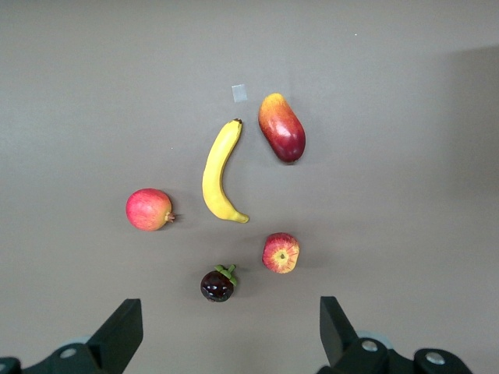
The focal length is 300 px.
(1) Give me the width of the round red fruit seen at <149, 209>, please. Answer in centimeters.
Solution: 7.9 centimeters.
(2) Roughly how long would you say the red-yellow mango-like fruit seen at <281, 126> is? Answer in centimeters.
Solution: 11.6 centimeters.
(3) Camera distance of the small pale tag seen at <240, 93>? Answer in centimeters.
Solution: 55.0 centimeters.
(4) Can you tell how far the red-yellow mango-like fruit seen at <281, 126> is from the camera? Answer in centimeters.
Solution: 50.0 centimeters.
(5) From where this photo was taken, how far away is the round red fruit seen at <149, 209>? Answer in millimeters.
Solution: 521 millimeters.
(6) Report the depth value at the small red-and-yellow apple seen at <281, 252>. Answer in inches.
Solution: 20.4 inches.
